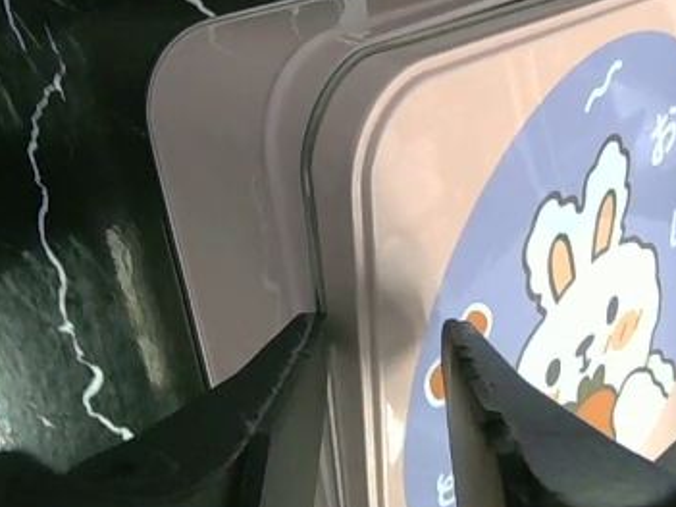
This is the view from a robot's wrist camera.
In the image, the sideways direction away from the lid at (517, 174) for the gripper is left.
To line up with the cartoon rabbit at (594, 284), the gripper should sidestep right.
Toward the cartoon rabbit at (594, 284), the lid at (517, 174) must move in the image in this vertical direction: down.
